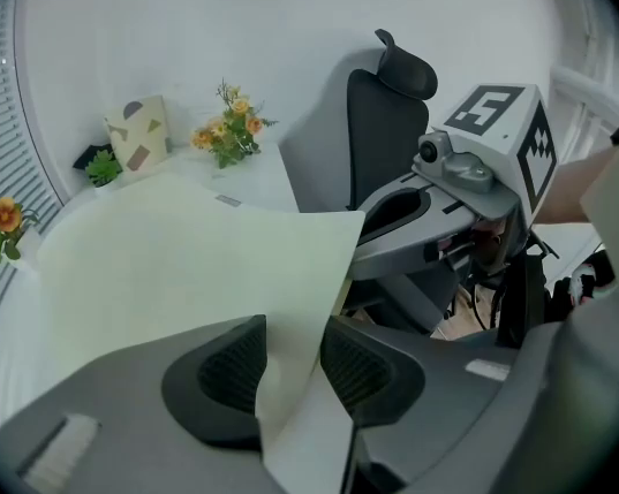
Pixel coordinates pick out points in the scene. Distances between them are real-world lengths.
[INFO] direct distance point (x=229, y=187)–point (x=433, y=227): 33.5 centimetres
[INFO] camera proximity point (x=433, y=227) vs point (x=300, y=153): point (x=433, y=227)
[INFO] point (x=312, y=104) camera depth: 46.2 centimetres
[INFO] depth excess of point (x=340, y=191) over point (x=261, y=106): 33.0 centimetres
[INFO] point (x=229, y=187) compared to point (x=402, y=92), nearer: point (x=229, y=187)
